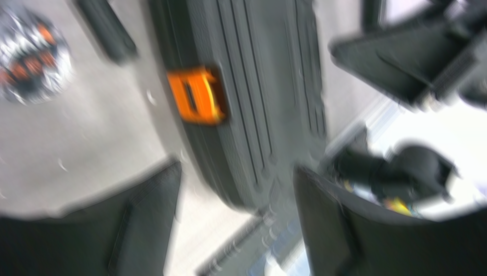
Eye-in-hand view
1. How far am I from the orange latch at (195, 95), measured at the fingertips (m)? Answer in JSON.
{"estimate_m": 0.067}
